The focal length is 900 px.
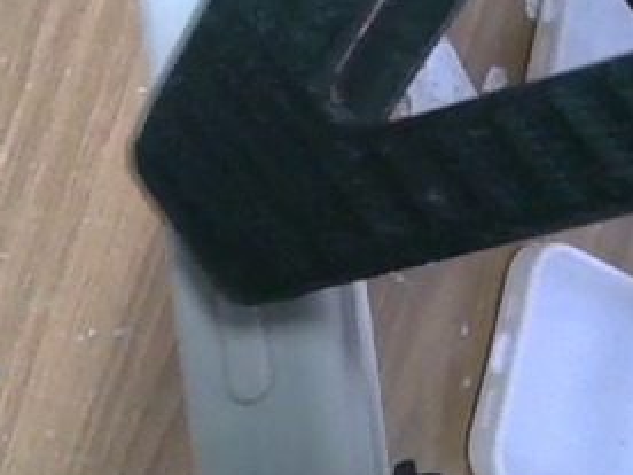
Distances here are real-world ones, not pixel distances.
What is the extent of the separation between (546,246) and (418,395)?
0.060 meters

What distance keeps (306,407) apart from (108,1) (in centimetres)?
15.8

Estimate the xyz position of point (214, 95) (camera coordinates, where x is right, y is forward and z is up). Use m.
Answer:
(-0.007, 0.060, 0.010)

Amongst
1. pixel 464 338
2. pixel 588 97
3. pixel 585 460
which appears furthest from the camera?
pixel 585 460

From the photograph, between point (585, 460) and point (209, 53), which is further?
point (585, 460)

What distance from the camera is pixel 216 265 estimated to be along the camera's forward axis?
63mm

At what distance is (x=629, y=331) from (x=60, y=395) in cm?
18.8

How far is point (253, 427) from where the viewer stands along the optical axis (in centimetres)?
6.8

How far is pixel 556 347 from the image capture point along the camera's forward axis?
0.909 feet

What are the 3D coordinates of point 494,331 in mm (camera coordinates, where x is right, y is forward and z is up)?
(52, 266, -28)

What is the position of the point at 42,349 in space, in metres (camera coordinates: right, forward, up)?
(-0.060, 0.196, -0.024)

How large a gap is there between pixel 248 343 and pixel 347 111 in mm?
19

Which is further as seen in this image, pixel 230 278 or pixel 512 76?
pixel 512 76

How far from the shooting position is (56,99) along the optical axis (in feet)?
0.647

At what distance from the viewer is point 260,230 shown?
61 millimetres

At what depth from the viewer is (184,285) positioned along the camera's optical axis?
6.8 cm

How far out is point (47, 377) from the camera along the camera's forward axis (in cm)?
19.6

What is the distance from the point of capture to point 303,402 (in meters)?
0.068

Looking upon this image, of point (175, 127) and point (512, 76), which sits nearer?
point (175, 127)

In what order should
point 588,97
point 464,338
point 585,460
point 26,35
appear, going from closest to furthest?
point 588,97 < point 26,35 < point 464,338 < point 585,460

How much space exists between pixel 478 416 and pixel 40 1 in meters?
0.162

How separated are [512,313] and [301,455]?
206mm

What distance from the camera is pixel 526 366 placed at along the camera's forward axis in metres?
0.270
